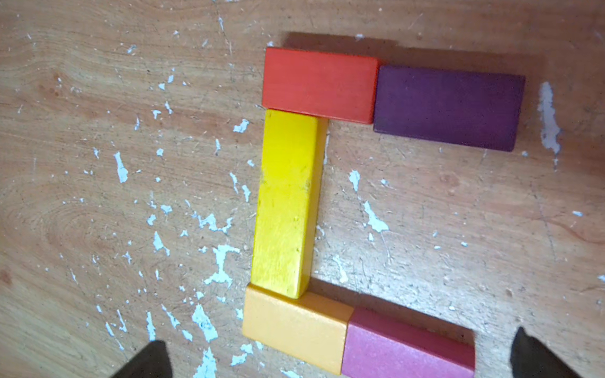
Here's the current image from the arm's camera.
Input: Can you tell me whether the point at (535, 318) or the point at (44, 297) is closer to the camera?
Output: Of the point at (535, 318) and the point at (44, 297), the one in front from the camera's view is the point at (535, 318).
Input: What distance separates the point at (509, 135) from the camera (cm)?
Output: The point at (509, 135) lies at roughly 13.4 cm from the camera.
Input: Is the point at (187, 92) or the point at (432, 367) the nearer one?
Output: Out of the point at (187, 92) and the point at (432, 367), closest to the camera is the point at (432, 367).
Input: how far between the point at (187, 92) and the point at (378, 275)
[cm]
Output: The point at (378, 275) lies at a distance from the point at (187, 92) of about 15.0 cm.
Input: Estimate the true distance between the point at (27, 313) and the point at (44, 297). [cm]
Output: The Euclidean distance from the point at (27, 313) to the point at (44, 297) measures 3.0 cm.
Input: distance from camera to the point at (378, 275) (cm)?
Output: The distance between the lens and the point at (378, 275) is 18.6 cm.
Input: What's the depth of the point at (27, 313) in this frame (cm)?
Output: The depth at the point at (27, 313) is 33.7 cm.
